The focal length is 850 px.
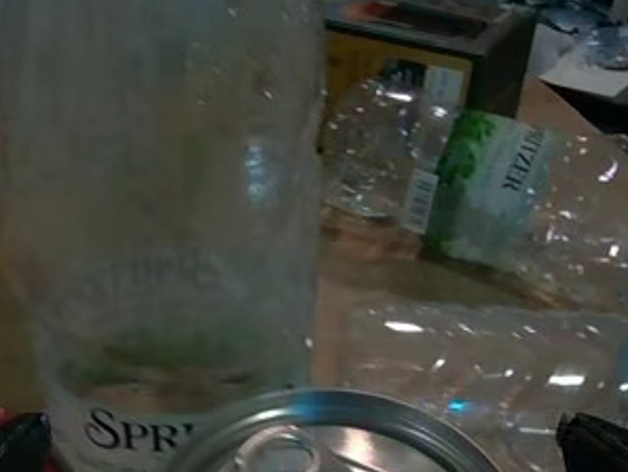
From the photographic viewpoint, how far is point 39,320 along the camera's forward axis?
158 mm

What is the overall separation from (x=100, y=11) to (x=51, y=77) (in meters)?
0.013

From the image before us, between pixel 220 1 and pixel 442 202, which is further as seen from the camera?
pixel 442 202

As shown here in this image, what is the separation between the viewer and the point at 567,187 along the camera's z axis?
370 millimetres

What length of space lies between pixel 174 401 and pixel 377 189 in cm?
24.5

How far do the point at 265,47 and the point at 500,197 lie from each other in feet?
0.804

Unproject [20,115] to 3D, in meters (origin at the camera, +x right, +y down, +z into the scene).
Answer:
(-0.048, -0.020, 0.138)

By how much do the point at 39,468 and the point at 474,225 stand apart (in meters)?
0.292

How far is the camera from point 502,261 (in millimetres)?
372

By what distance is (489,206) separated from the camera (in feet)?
1.210

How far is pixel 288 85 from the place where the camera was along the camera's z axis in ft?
0.468

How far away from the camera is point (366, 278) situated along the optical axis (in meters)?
0.377

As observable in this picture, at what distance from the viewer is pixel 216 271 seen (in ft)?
0.495

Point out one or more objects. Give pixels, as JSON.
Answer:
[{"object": "clear Sprite bottle", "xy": [159, 174]}]

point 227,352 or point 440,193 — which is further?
point 440,193

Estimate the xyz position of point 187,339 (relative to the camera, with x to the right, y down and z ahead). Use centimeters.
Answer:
(-2.4, 1.9, 15.6)

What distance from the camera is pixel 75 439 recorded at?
16.7 cm
